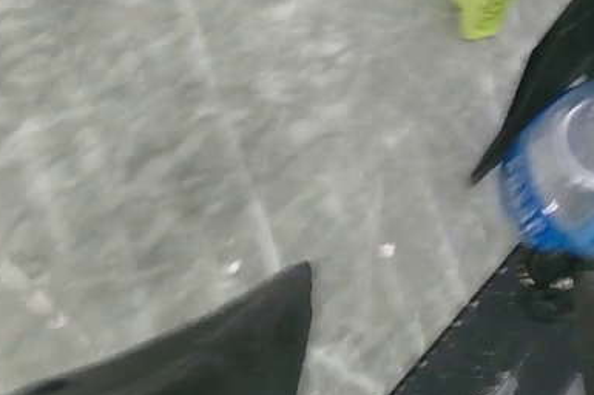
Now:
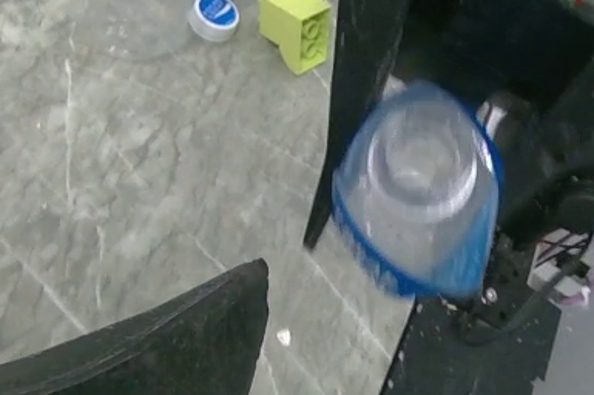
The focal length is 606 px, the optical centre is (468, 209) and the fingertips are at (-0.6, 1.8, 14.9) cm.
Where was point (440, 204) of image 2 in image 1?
out of view
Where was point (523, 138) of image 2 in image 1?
out of view
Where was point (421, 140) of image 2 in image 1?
out of view
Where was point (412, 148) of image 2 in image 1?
out of view
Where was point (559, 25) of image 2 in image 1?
out of view
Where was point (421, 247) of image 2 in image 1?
[573, 206]
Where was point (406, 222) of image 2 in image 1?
[570, 182]
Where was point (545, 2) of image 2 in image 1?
out of view
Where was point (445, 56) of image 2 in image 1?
out of view
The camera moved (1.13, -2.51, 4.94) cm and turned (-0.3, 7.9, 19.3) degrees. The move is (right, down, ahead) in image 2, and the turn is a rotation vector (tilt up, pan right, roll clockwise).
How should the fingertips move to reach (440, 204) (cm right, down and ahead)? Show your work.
In image 1: out of view, so can't triangulate
Depth by eye ≈ 16.1 cm
Right of the camera = (x - centre x) * depth / focal length = (440 - 468) * 16.1 / 606 = -0.7 cm
Down from the camera = (y - centre y) * depth / focal length = (204 - 209) * 16.1 / 606 = -0.1 cm
Offset = (right, down, depth) - fingertips = (-0.7, -0.1, 16.1) - (-0.6, 1.8, 14.9) = (-0.1, -1.9, 1.2) cm
Would closing now pinch that exact spot? no
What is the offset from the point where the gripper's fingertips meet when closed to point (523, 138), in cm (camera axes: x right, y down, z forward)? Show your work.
In image 1: out of view, so can't triangulate
Depth by eye ≈ 20.0 cm
Right of the camera = (x - centre x) * depth / focal length = (523 - 468) * 20.0 / 606 = 1.8 cm
Down from the camera = (y - centre y) * depth / focal length = (138 - 209) * 20.0 / 606 = -2.3 cm
Offset = (right, down, depth) - fingertips = (1.8, -2.3, 20.0) - (-0.6, 1.8, 14.9) = (2.4, -4.1, 5.1) cm
Would closing now pinch that exact spot? no
